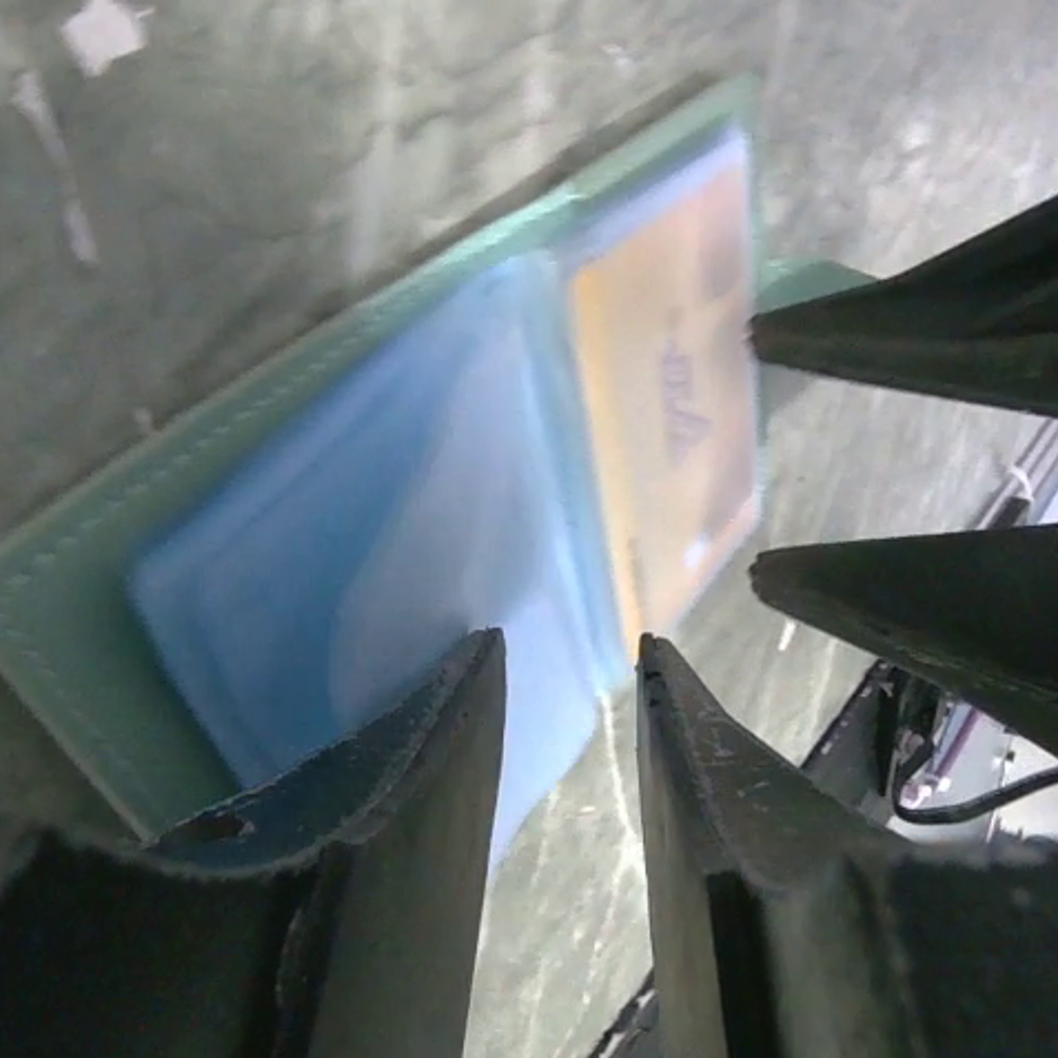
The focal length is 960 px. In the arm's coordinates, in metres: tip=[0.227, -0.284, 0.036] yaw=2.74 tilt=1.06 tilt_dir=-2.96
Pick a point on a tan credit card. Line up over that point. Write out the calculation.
Tan credit card: pixel (666, 289)
Spot straight below the gripper: (476, 619)
Gap right in the image ≈ 0.055 m
Gap up in the image ≈ 0.048 m
Image right, in the arm's axes = (cos(yaw), sin(yaw)) = (cos(2.74), sin(2.74)) = (-0.920, 0.391)
Image up, in the arm's axes = (-sin(yaw), cos(yaw)) = (-0.391, -0.920)
Move = gap right · image right + gap up · image up = 0.055 · (-0.920, 0.391) + 0.048 · (-0.391, -0.920) = (-0.069, -0.023) m
Goal = tip + move = (0.227, -0.284) + (-0.069, -0.023) = (0.158, -0.307) m
Distance to move = √((-0.069)² + (-0.023)²) = 0.073 m
Lined up before moving (within 0.02 m)? 0.073 ≥ 0.02, so no
